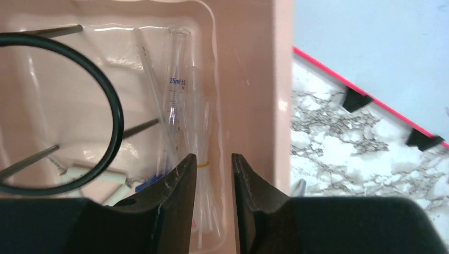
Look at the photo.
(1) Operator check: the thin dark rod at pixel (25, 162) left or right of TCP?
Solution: left
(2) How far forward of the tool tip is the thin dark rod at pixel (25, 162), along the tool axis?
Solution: 28 millimeters
